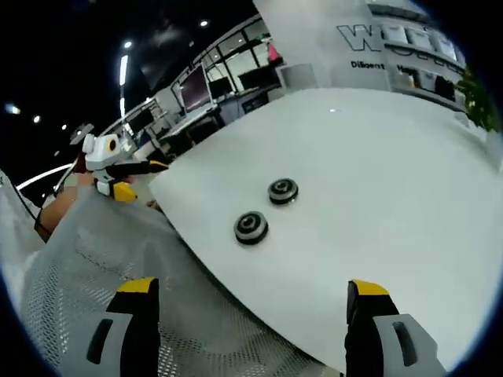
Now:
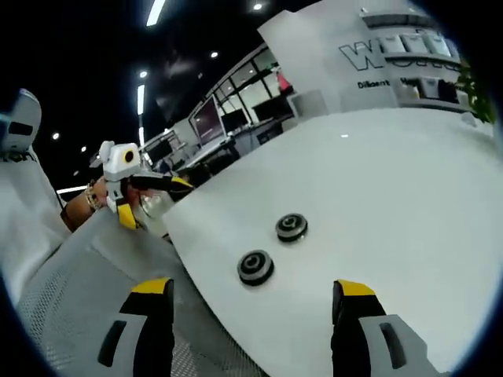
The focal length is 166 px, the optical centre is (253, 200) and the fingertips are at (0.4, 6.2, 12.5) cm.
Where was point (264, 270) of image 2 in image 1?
[260, 231]
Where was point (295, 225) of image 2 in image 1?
[287, 189]
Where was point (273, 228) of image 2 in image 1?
[266, 190]
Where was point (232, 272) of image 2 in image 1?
[228, 231]
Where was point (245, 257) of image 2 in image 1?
[241, 217]
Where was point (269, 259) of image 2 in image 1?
[264, 220]
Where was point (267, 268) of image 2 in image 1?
[262, 228]
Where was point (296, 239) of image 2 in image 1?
[287, 202]
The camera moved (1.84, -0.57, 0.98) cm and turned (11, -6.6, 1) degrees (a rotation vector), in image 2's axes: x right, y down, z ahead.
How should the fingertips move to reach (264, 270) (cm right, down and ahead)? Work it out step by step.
Match in image 1: (260, 231)
Lens distortion: small
Corrected for the turn = (260, 231) rotated by (-11, 6.6, -1) degrees = (281, 266)
Shift in x = 281 − 264 = 17 px
Pixels from centre = 281 − 253 = 28 px
Depth = (focal length × move right − pixels from centre × move ahead) / shift = (166 × 1.84 − 28 × 0.98) / 17 = (305.44 − 27.44) / 17 = 278 / 17 = 16.4 cm
Right of the camera ≈ 1.2 cm
Down from the camera ≈ 7.4 cm
Offset = (right, down, depth) − fingertips = (1.2, 7.4, 16.4) − (0.4, 6.2, 12.5) = (0.8, 1.2, 3.9) cm
Would closing now pinch that exact spot? no
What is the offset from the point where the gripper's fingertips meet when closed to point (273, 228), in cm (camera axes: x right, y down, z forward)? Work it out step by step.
Match in image 1: (266, 190)
Lens distortion: too large to triangulate
Estimated depth ≈ 25.0 cm
Right of the camera = (x − centre x) × depth / focal length = (273 − 253) × 25.0 / 166 = 3.0 cm
Down from the camera = (y − centre y) × depth / focal length = (228 − 200) × 25.0 / 166 = 4.2 cm
Offset = (right, down, depth) − fingertips = (3.0, 4.2, 25.0) − (0.4, 6.2, 12.5) = (2.6, -2.0, 12.5) cm
Would closing now pinch that exact spot? no
